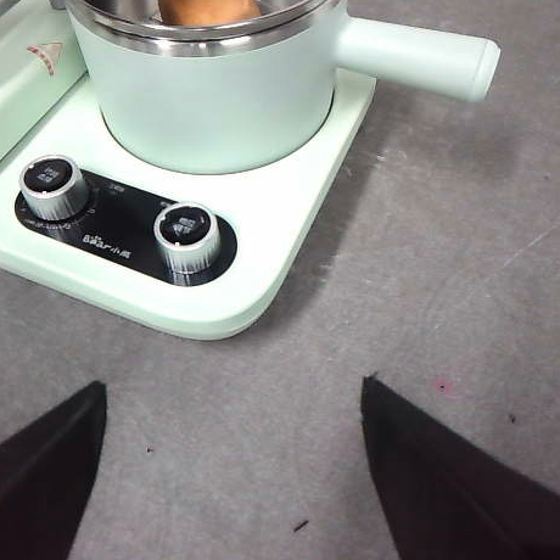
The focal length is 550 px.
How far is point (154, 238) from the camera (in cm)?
29.9
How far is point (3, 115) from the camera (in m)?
0.33
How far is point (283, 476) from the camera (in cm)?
28.0
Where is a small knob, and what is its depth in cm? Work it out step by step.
Pixel: (55, 189)
Edges: (39, 158), (68, 217)
Apparent size = sqrt((68 - 39)^2 + (217 - 158)^2) = 66 px
Actual size ≈ 3.7 cm
Depth = focal length * actual size / apparent size = 550 * 3.7 / 66 = 30.8 cm
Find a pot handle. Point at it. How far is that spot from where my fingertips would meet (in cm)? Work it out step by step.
Where the fingertips would meet: pixel (235, 397), depth ≈ 12.3 cm
Pot handle: pixel (447, 63), depth ≈ 27.7 cm
Ahead = object depth - fingertip depth = 27.7 - 12.3 = 15.4 cm
Right of the fingertips ≈ 10.7 cm
Down from the fingertips ≈ -13.1 cm
Straight-line distance = sqrt(ahead^2 + right^2 + down^2) = sqrt(15.4^2 + 10.7^2 + (-13.1)^2) = 22.9 cm
